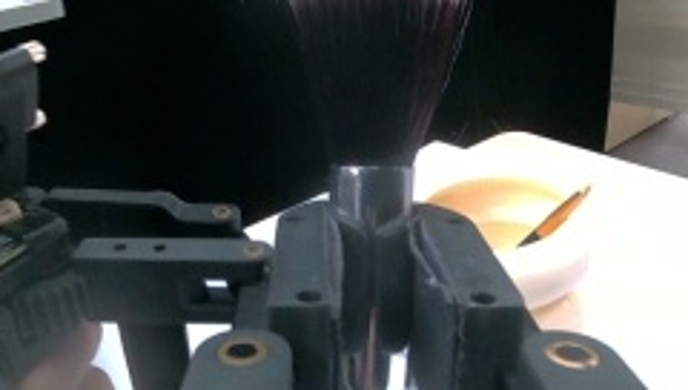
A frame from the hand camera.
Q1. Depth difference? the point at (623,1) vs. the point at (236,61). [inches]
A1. ~18.7 in

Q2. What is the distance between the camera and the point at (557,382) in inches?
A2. ~2.5 in

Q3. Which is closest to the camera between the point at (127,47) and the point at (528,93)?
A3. The point at (127,47)

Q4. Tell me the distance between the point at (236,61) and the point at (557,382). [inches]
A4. ~44.2 in

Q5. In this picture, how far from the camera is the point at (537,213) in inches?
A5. ~13.8 in

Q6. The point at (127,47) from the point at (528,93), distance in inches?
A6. ~33.6 in

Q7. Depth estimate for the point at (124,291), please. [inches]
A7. ~6.2 in

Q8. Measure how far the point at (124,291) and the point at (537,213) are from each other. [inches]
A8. ~10.0 in

